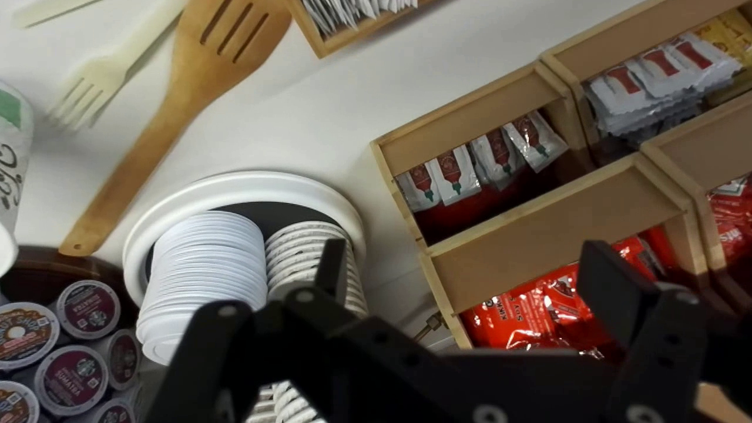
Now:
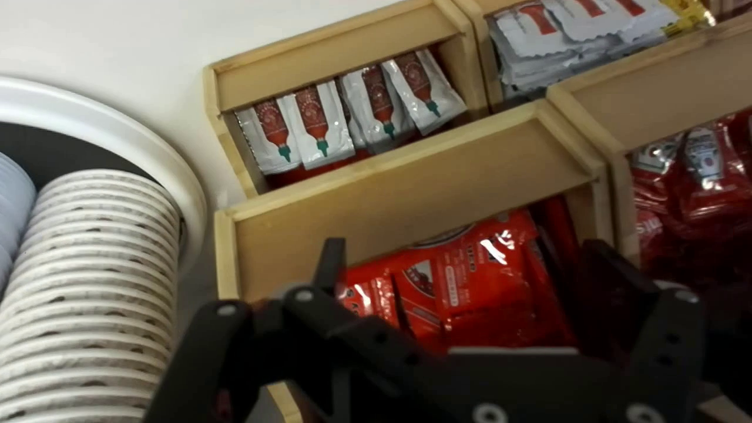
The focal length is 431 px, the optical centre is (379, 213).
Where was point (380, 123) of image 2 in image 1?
[500, 166]
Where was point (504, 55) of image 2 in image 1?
[598, 110]
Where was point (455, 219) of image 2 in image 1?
hidden
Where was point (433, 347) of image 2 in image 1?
[574, 332]
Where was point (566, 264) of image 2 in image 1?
[667, 268]
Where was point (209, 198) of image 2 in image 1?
[367, 231]
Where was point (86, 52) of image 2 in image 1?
[298, 147]
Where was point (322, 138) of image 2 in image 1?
[456, 182]
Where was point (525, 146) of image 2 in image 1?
[628, 190]
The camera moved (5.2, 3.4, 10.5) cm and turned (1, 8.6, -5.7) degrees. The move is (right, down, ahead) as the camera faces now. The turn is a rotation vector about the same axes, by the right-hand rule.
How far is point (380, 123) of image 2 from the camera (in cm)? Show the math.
Match in image 1: (500, 166)
Lens distortion: small
With the camera's turn undone = (500, 166) rotated by (-1, -8.6, 5.7) degrees = (436, 184)
Disparity in y = 184 - 123 = 61 px
Pixels from centre = 184 - 213 = -29 px
Depth = (focal length * move down - pixels from centre * move ahead) / disparity = (431 * 3.4 - (-29) * 10.5) / 61 = (1465.4 - (-304.5)) / 61 = 1769.9 / 61 = 29.0 cm
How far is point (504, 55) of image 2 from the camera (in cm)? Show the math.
Match in image 1: (598, 110)
Lens distortion: small
With the camera's turn undone = (598, 110) rotated by (-1, -8.6, 5.7) degrees = (529, 142)
Disparity in y = 142 - 55 = 87 px
Pixels from centre = 142 - 213 = -71 px
Depth = (focal length * move down - pixels from centre * move ahead) / disparity = (431 * 3.4 - (-71) * 10.5) / 87 = (1465.4 - (-745.5)) / 87 = 2210.9 / 87 = 25.4 cm
